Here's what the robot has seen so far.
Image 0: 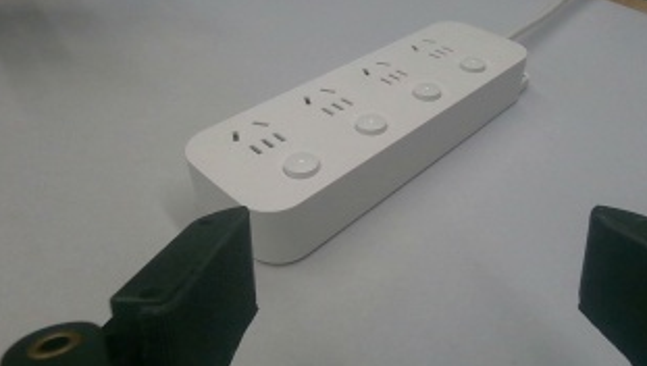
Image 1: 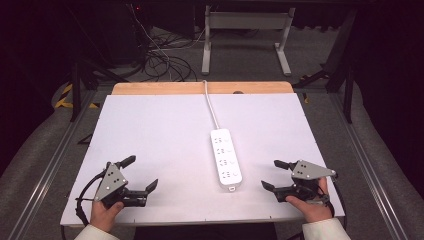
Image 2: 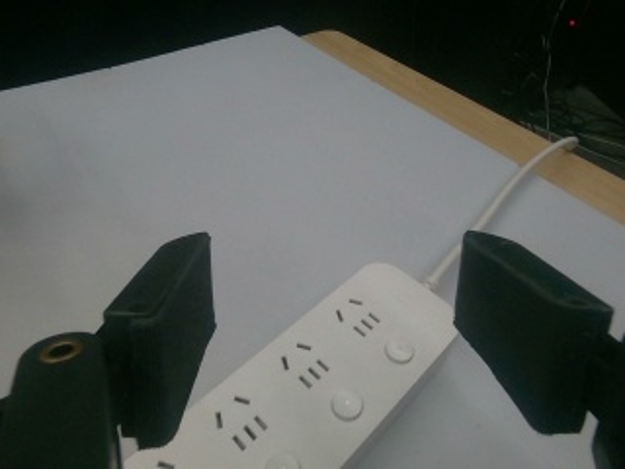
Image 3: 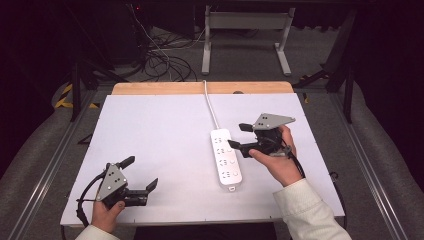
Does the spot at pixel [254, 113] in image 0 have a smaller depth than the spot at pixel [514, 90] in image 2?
yes
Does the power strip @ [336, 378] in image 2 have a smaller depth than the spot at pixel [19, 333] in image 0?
no
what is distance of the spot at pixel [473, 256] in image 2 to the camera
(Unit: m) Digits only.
0.095
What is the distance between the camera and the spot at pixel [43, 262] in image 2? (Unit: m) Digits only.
0.286
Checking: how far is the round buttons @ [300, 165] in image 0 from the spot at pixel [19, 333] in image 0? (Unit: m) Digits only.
0.117
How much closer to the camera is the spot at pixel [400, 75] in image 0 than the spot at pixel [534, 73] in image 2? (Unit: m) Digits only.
1.499
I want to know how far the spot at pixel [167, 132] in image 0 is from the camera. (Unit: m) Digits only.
0.263
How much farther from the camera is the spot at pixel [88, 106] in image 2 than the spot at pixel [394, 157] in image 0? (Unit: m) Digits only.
0.227
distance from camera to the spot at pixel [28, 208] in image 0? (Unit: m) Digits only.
0.219
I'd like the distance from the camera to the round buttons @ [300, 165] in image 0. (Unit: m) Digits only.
0.184
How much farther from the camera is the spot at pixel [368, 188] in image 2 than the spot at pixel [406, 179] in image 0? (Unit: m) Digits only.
0.146
